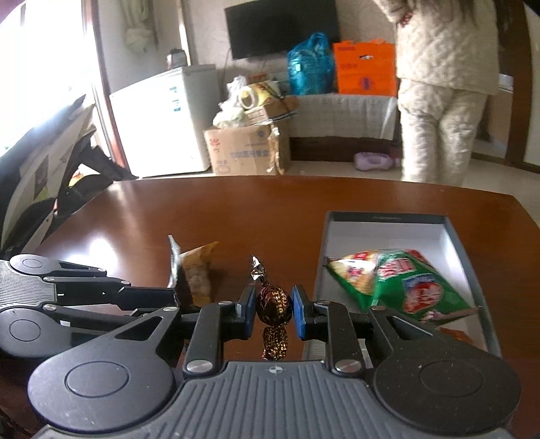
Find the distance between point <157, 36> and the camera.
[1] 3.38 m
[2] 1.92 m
[2] 1.92 m
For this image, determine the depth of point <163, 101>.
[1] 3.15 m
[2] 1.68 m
[2] 1.68 m
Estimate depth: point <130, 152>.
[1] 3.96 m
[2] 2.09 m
[2] 2.09 m
